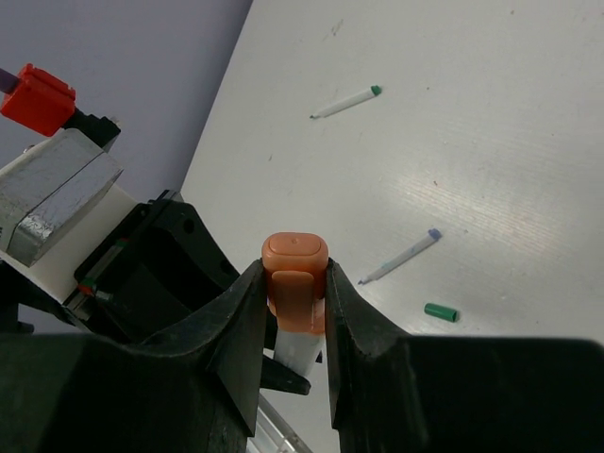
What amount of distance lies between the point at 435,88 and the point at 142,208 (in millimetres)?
367

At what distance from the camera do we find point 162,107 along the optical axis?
0.71 meters

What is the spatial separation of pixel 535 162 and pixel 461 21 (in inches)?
7.66

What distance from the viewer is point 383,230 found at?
44.3cm

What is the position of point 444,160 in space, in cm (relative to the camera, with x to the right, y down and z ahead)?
(14.9, -7.1, 41.0)

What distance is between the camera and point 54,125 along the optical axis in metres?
0.15

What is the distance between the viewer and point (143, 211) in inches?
7.57

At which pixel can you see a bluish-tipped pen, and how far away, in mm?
[400, 258], 416 mm

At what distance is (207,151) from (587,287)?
24.67 inches

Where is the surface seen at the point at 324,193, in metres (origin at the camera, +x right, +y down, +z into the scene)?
(0.020, -0.042, 0.512)

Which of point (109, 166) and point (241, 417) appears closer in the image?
point (241, 417)

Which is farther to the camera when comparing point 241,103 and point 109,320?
point 241,103

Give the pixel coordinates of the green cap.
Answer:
(441,312)

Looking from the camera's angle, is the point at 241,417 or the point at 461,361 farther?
the point at 241,417

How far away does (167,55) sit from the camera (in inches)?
26.86

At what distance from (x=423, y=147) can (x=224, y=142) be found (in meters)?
0.39

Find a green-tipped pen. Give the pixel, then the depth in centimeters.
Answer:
[344,102], 50.7 centimeters

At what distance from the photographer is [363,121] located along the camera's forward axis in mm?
489

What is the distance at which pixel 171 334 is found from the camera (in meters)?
0.08

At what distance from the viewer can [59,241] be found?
154 mm
